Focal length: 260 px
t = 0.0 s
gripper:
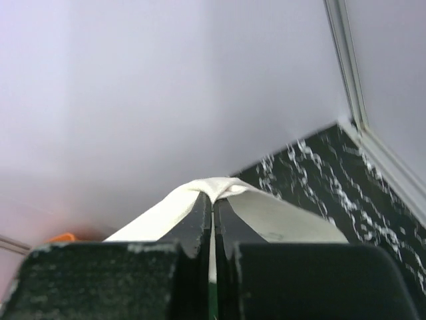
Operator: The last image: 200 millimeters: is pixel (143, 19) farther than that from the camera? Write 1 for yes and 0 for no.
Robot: 1
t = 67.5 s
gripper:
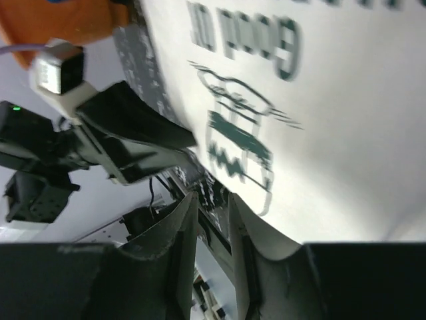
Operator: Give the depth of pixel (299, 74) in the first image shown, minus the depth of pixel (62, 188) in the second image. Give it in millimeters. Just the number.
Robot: 299
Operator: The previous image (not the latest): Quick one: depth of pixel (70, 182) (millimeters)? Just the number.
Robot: 772
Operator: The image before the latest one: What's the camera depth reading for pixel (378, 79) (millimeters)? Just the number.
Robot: 528
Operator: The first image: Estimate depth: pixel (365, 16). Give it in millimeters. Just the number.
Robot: 458
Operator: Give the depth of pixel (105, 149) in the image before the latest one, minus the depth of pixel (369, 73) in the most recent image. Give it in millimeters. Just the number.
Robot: 609
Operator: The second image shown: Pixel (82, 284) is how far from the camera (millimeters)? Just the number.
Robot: 32
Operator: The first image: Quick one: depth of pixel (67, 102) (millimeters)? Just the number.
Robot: 598
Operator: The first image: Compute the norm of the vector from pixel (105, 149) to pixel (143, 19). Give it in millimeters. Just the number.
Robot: 354
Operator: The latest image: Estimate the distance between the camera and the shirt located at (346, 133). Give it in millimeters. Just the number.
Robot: 119
